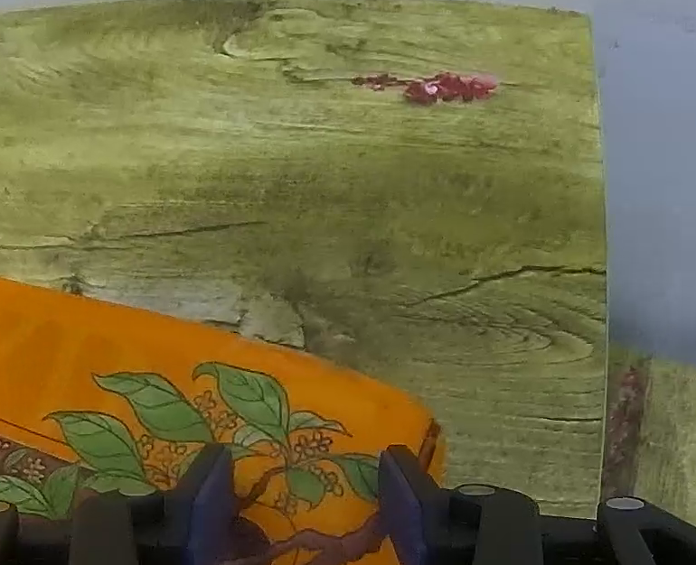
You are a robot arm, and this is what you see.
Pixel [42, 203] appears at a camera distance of 30.1 centimeters.
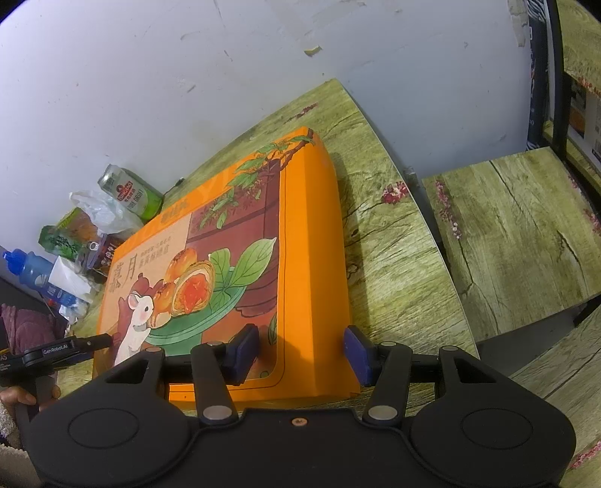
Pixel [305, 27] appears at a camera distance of 34.8 centimeters.
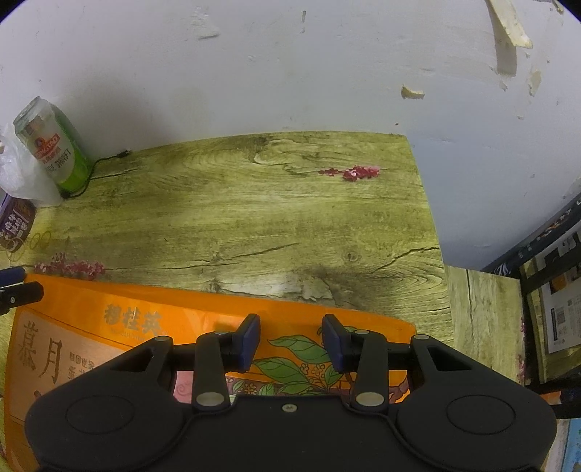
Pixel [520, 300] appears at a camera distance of 50.2 centimeters.
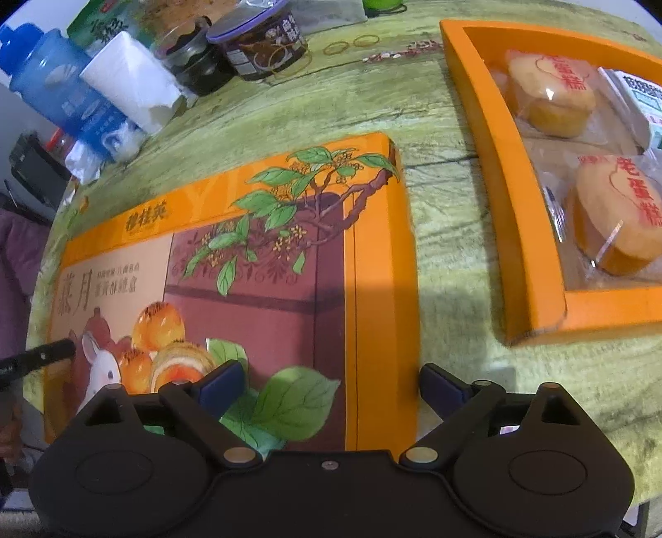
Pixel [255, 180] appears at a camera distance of 17.1 centimeters.
